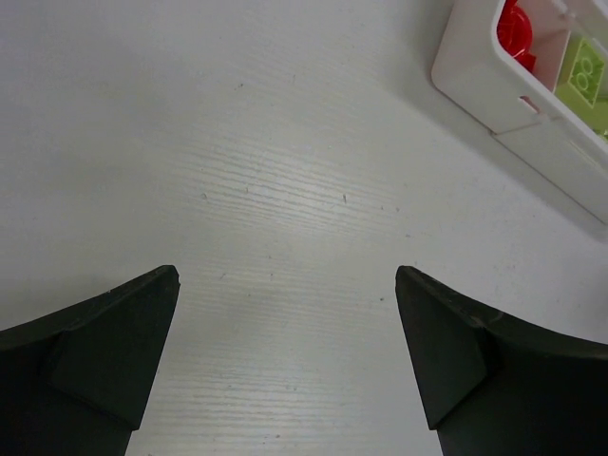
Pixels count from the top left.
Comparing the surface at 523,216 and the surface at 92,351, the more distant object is the surface at 523,216.
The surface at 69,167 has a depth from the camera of 177mm.
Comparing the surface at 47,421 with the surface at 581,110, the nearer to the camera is the surface at 47,421.
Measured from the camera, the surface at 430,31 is 275mm away.
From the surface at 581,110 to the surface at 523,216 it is 89mm.
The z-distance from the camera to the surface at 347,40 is 245mm.
